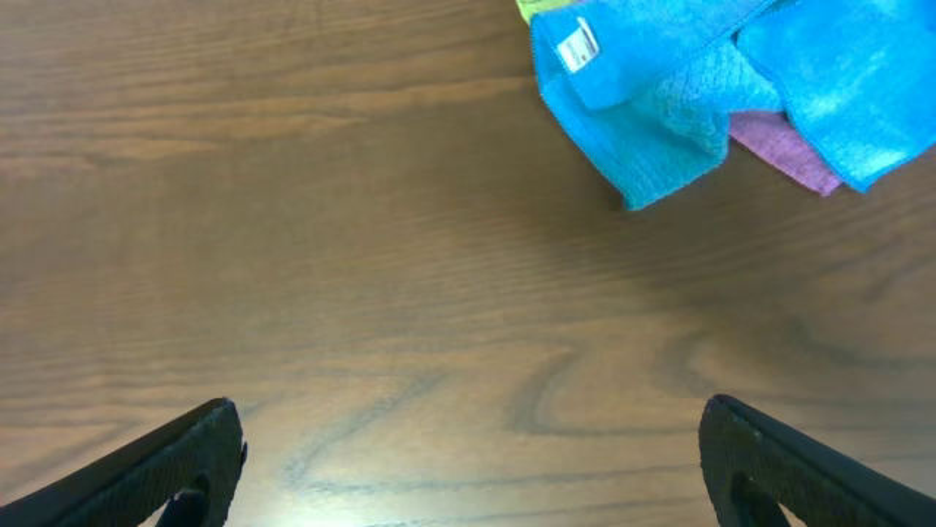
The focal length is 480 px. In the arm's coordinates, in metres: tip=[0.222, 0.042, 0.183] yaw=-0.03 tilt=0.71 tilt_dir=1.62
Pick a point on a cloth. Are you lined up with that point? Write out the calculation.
Cloth: pixel (765, 132)
Spot straight below the gripper: (486, 410)
Gap right in the picture: about 0.182 m
Gap up in the picture: about 0.173 m
Picture right, in the arm's axes = (cos(yaw), sin(yaw)) = (cos(-0.03), sin(-0.03)) = (1.000, -0.030)
Picture up, in the arm's axes = (-sin(yaw), cos(yaw)) = (0.030, 1.000)
Move = gap right * picture right + gap up * picture up = 0.182 * (1.000, -0.030) + 0.173 * (0.030, 1.000) = (0.187, 0.168) m
New position = tip + move = (0.222, 0.042) + (0.187, 0.168) = (0.409, 0.210) m
Distance to move = sqrt(0.187^2 + 0.168^2) = 0.251 m
Lined up (within 0.02 m)? 0.251 >= 0.02, so no
